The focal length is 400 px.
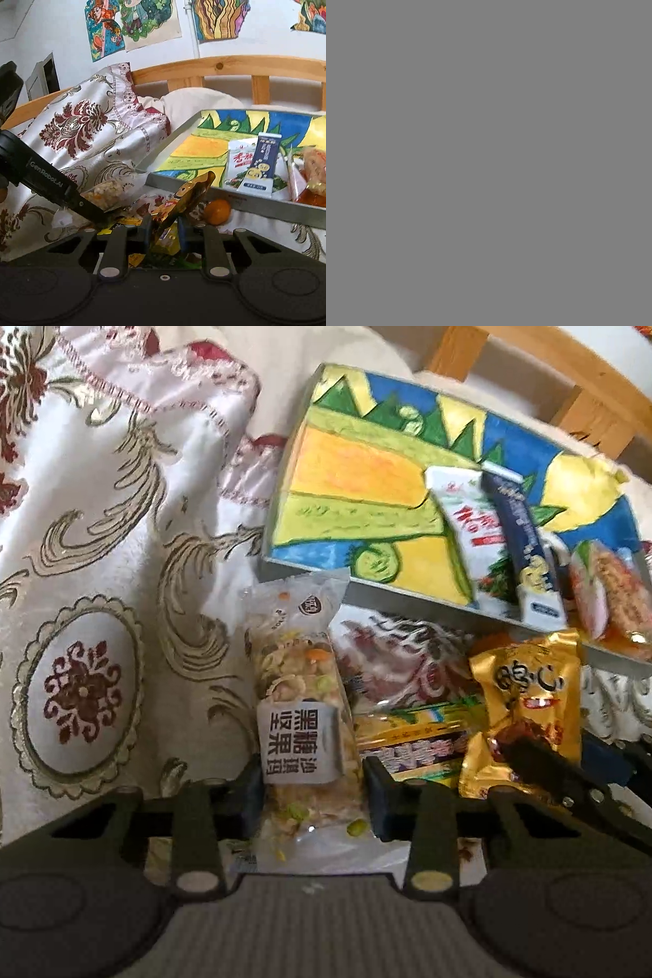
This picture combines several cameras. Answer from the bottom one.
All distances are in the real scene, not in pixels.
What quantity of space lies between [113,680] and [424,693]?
17.2 centimetres

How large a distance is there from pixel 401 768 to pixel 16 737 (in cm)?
18.0

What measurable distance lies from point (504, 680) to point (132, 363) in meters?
0.334

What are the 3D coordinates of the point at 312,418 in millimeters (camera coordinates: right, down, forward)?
(-11, -210, 316)

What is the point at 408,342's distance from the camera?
13.70 inches

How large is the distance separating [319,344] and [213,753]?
15.11 inches

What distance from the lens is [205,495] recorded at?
0.752 feet

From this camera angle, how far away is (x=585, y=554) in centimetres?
26.6

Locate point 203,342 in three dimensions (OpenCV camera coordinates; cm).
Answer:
(-9.2, -24.1, 22.9)

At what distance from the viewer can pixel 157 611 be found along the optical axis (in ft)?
0.600

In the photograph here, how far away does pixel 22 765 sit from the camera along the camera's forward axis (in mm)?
118

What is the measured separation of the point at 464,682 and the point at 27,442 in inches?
13.06

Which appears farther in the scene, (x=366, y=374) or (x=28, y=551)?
(x=366, y=374)

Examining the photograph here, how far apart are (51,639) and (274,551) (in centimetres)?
15.7

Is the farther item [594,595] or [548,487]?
[548,487]

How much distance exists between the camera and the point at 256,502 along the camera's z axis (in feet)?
0.920

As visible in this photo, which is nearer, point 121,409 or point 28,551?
point 28,551

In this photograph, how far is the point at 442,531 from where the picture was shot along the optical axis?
29.6 cm

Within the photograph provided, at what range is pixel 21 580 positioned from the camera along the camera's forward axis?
0.525 feet

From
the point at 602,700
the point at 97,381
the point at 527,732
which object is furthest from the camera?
the point at 602,700

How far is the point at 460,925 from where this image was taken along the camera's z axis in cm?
4.7

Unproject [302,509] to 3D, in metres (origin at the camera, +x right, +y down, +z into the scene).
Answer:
(-0.017, -0.104, 0.278)

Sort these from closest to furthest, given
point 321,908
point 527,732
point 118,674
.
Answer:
point 321,908 < point 118,674 < point 527,732
